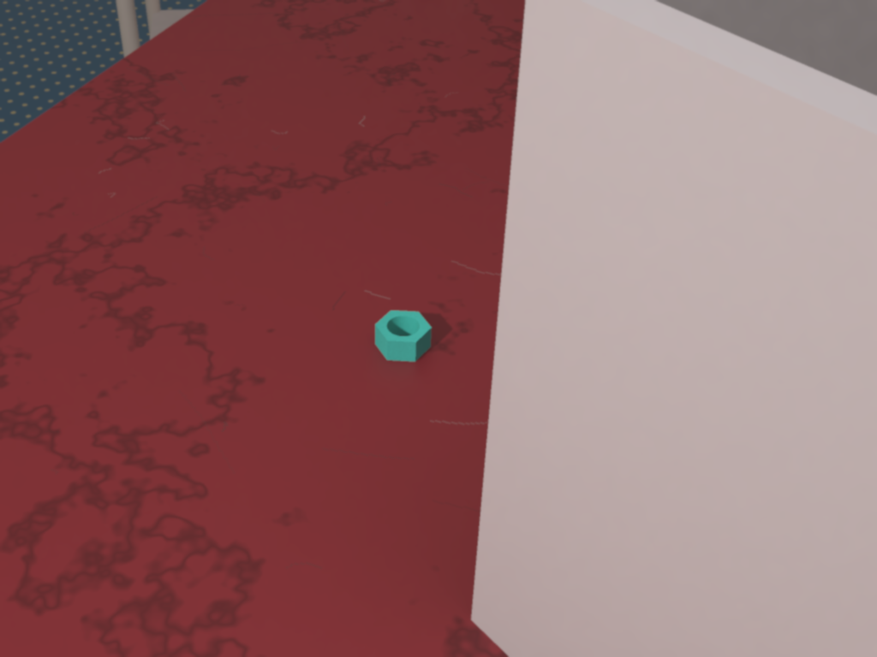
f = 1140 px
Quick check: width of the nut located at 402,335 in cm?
1.8

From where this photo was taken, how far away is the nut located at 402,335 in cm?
38.2

